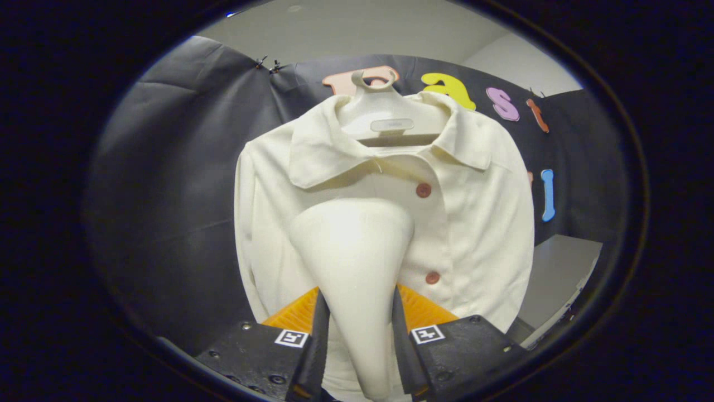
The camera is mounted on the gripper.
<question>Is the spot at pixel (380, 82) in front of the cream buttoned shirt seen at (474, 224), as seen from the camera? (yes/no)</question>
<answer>no</answer>
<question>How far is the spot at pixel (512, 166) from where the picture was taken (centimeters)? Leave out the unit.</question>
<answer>16.7</answer>
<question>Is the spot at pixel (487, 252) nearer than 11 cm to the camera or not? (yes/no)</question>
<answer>no</answer>
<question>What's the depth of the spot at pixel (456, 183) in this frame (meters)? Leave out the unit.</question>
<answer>0.157</answer>
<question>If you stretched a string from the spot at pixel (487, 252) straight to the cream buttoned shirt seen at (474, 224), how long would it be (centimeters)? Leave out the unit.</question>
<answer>4.3</answer>
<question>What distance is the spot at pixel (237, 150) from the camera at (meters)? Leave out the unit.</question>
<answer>0.394</answer>
